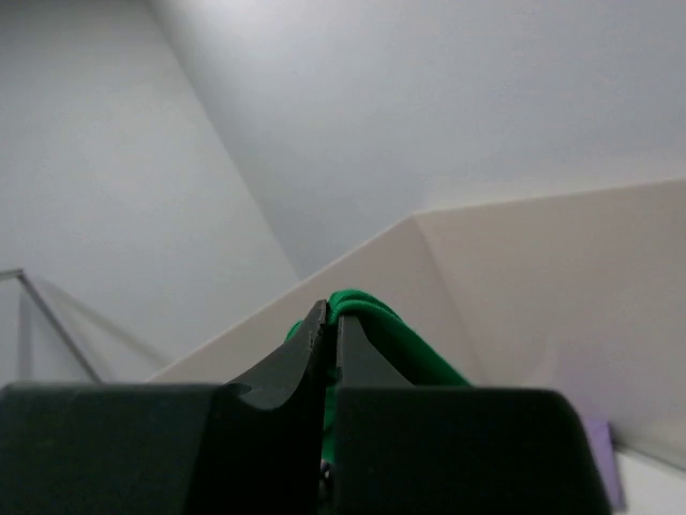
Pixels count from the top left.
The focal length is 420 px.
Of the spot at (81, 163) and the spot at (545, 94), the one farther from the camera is the spot at (81, 163).
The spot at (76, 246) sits 1.70 metres from the camera.
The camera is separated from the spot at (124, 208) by 1.78 metres.
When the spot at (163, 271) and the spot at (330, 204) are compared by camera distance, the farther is the spot at (163, 271).
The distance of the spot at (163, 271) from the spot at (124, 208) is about 0.31 metres.
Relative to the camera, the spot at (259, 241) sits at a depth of 2.02 metres.
